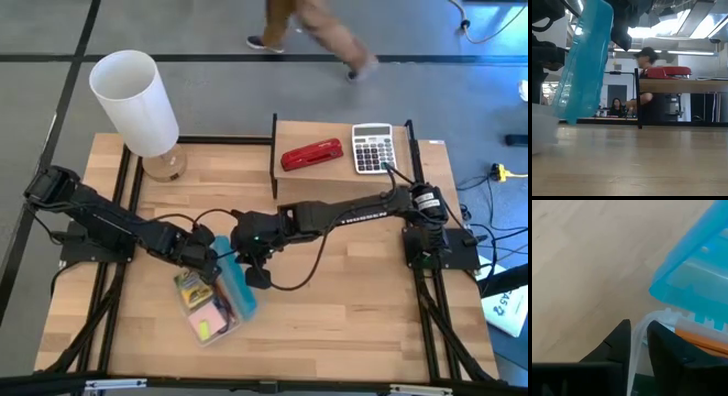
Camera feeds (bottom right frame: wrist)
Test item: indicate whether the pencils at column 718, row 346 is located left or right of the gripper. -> right
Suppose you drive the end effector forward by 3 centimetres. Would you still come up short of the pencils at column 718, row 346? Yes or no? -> no
